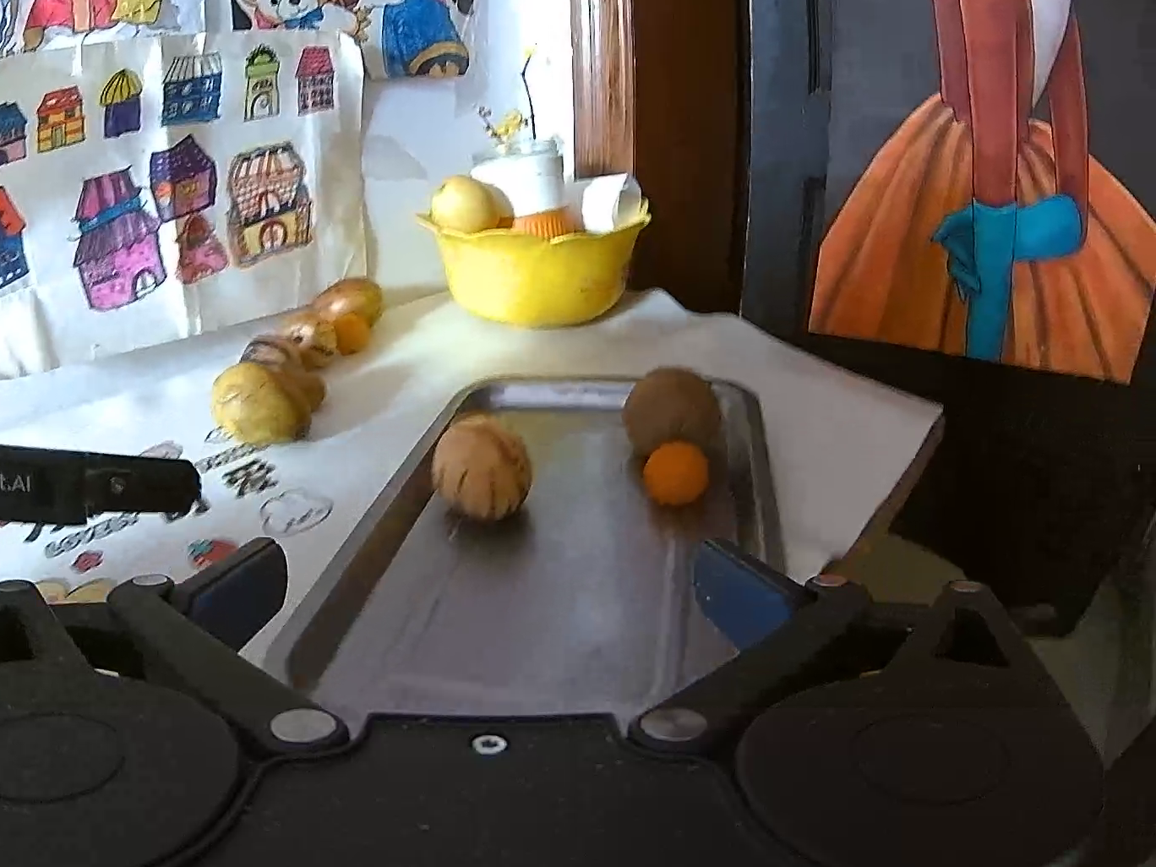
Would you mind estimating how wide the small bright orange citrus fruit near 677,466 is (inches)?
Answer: It measures about 1.3 in.
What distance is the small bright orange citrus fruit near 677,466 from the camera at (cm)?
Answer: Approximately 30.9 cm.
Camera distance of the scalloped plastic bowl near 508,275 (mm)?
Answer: 515 mm.
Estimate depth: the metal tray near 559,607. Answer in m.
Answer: I'd say 0.264 m.
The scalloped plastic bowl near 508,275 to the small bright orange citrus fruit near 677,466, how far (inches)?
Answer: Around 10.2 in.
